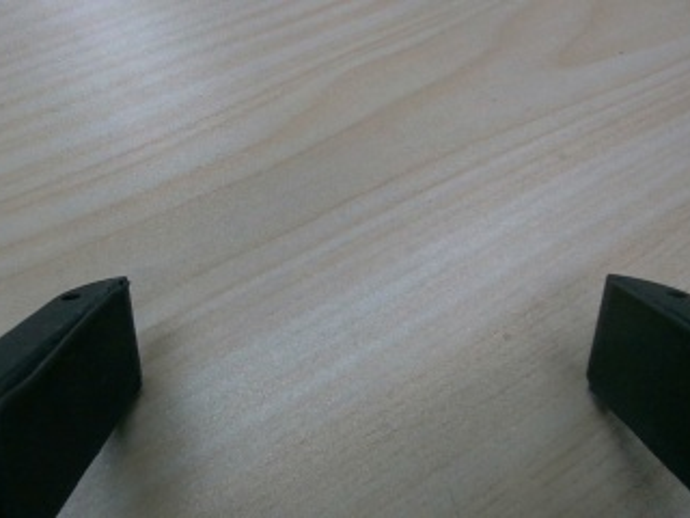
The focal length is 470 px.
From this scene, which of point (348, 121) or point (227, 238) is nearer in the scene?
point (227, 238)

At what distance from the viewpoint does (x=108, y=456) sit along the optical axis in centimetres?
9.3

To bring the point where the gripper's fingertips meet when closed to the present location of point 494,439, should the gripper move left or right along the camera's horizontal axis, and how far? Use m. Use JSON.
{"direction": "right", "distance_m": 0.026}

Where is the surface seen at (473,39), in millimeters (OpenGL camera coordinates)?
(44, 75, -161)

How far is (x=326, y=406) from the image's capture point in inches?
4.02

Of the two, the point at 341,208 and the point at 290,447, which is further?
the point at 341,208

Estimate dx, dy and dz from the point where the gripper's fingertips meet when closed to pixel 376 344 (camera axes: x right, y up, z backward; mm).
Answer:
(2, -13, 4)

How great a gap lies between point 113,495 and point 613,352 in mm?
99

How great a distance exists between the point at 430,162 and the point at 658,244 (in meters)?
0.06

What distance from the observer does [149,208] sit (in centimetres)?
12.3

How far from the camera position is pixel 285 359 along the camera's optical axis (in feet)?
0.35

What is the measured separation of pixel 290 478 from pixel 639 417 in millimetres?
65

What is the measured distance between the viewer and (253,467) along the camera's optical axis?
9.6 cm

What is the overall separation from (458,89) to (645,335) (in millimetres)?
98

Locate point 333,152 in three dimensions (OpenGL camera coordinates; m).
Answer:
(-0.004, 0.031, -0.135)

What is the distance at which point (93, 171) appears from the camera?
128 millimetres

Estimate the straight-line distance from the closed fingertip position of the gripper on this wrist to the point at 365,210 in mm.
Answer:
23

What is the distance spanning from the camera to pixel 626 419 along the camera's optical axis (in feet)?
0.27

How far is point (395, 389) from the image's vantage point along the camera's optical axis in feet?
0.34

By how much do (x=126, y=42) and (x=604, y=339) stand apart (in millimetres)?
164

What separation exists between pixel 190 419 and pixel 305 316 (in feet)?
0.11

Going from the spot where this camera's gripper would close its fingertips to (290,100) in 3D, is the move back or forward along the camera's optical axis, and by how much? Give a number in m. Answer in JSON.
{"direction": "forward", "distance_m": 0.031}

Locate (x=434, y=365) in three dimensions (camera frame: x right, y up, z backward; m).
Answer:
(0.020, -0.024, -0.107)

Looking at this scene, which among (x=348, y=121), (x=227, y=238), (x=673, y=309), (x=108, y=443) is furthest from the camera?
(x=348, y=121)

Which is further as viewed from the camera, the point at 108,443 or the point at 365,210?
the point at 365,210

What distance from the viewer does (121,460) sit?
94 millimetres

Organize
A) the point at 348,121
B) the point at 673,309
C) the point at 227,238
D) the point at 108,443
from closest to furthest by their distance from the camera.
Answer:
1. the point at 673,309
2. the point at 108,443
3. the point at 227,238
4. the point at 348,121
